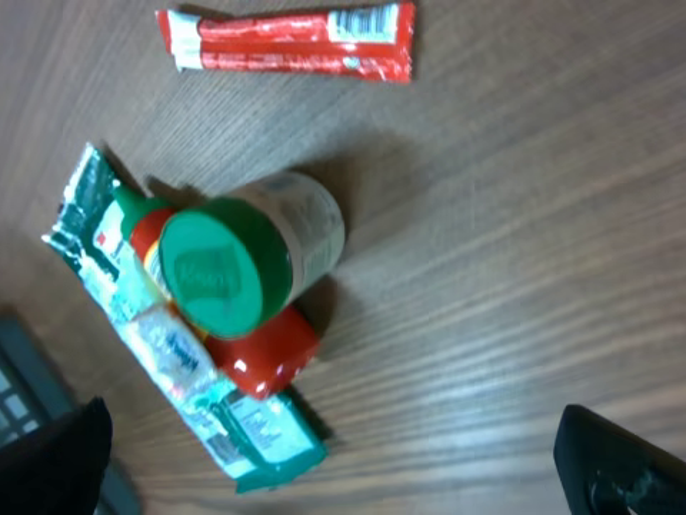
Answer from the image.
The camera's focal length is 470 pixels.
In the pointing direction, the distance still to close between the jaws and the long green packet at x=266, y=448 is eight inches.
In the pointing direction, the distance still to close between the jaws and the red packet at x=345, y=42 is seven inches.
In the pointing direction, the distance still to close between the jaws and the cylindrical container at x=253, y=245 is five inches.
